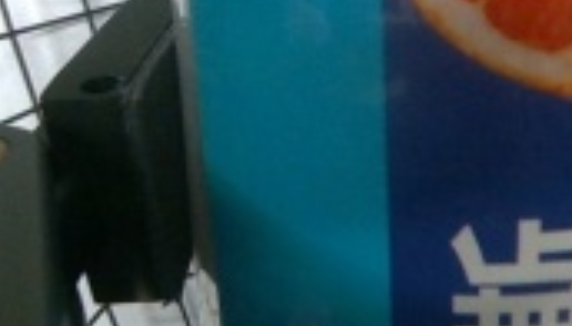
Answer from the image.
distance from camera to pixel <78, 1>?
205 millimetres
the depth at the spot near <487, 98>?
66 millimetres
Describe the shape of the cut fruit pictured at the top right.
It looks like part of a round slice with a curved edge.
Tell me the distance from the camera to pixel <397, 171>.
71 millimetres
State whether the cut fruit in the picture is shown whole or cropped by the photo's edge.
Cropped by the edge
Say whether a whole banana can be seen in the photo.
No, there isn't one.
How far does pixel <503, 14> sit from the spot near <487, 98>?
8 millimetres
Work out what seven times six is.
Seven times six is forty-two.
